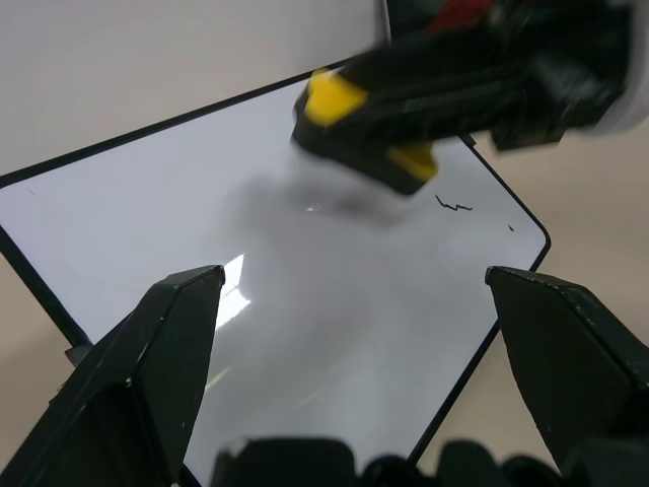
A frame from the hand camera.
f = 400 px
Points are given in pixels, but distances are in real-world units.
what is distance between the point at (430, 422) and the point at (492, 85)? Roughly 14.8 centimetres
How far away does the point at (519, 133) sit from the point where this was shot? Roughly 13.7 centimetres
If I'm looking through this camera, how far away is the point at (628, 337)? Roughly 6.6 centimetres
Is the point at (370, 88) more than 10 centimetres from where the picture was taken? Yes
